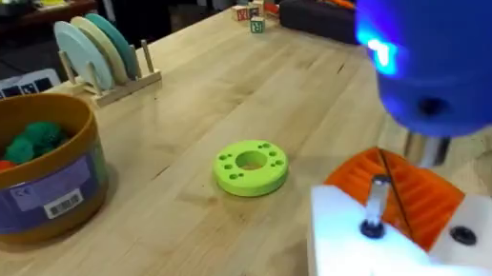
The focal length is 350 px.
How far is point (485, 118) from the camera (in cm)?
7.3
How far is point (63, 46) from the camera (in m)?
0.534
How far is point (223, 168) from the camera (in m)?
0.402
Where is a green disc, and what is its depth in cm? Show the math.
Position in the image: (252, 162)
Edge pixels: (214, 168), (287, 168)
Size in the image = 287 - 214 = 73 px
True size: about 8.5 cm
Depth = focal length * true size / size in the image = 350 * 8.5 / 73 = 40.8 cm
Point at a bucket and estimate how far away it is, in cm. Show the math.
Position in the image: (50, 190)
Edge pixels: (12, 168), (105, 168)
Size in the image = 105 - 12 = 93 px
True size: about 8.9 cm
Depth = focal length * true size / size in the image = 350 * 8.9 / 93 = 33.5 cm
